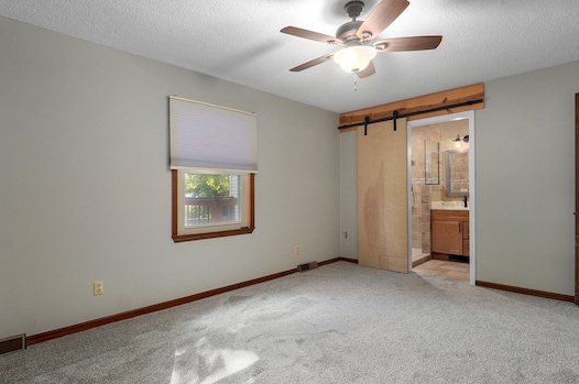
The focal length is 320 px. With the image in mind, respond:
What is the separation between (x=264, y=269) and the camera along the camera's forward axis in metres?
4.25

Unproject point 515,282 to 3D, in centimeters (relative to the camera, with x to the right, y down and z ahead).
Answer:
(262, 105, 381)

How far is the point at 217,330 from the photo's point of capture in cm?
272

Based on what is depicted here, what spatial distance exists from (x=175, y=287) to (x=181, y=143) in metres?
1.52

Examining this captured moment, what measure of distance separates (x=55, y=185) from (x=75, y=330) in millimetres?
1226

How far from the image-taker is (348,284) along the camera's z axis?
4111 millimetres

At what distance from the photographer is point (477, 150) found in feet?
13.3

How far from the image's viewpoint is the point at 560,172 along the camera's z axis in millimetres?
3519

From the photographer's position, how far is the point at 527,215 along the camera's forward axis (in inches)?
147

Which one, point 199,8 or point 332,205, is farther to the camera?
point 332,205

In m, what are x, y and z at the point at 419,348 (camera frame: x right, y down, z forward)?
(0.97, 1.17, 2.44)

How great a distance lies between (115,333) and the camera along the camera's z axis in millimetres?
2633

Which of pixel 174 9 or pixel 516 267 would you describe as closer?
pixel 174 9

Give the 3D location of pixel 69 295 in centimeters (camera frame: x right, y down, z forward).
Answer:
(-184, 87, 264)

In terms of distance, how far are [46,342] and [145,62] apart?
2.61 meters

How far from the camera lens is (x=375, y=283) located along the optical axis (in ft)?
13.7

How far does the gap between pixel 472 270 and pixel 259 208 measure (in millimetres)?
2811

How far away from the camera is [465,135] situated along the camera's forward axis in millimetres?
5976

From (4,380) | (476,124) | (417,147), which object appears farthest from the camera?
(417,147)

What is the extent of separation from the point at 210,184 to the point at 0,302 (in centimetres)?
208

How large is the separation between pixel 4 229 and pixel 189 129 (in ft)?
5.89

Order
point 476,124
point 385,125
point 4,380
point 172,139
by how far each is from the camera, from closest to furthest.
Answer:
1. point 4,380
2. point 172,139
3. point 476,124
4. point 385,125

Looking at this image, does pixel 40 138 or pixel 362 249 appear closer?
pixel 40 138
